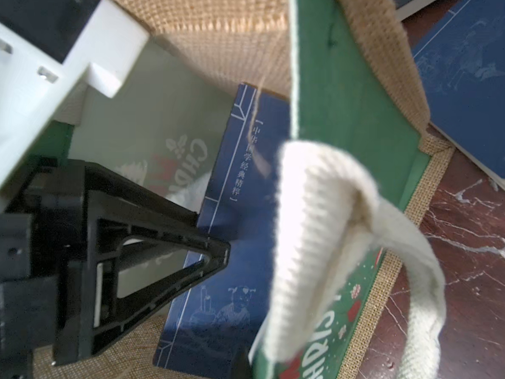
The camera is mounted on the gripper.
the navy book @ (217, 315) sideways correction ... left: 2.3 centimeters
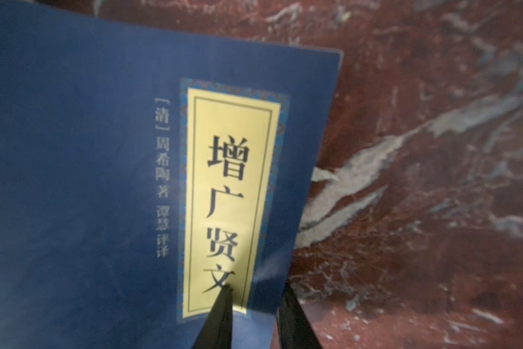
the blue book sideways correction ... left: 3.7 centimeters
